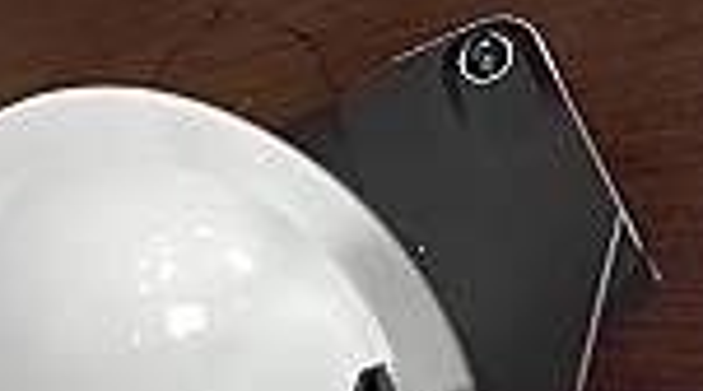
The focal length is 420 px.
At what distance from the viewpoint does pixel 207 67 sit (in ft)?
2.783

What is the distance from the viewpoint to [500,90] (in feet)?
1.421

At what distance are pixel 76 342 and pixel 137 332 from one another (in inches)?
0.88

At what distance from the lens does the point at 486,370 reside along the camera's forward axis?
0.377m

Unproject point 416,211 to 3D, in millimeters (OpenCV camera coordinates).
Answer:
(69, 17, 445)

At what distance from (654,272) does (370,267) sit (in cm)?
41.1

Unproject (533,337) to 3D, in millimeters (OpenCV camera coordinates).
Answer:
(157, 123, 366)

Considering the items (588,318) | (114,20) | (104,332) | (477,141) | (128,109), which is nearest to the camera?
(128,109)

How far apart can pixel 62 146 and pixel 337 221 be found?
91 mm

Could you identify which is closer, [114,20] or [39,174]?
[39,174]

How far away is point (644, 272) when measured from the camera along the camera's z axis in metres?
0.413

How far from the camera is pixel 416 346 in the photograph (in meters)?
0.123

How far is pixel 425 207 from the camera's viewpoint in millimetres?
442

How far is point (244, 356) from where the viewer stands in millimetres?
141

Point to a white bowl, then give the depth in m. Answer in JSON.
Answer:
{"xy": [188, 286], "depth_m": 0.143}

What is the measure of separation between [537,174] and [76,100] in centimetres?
37.8

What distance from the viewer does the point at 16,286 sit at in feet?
0.471

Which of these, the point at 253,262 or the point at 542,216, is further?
the point at 542,216
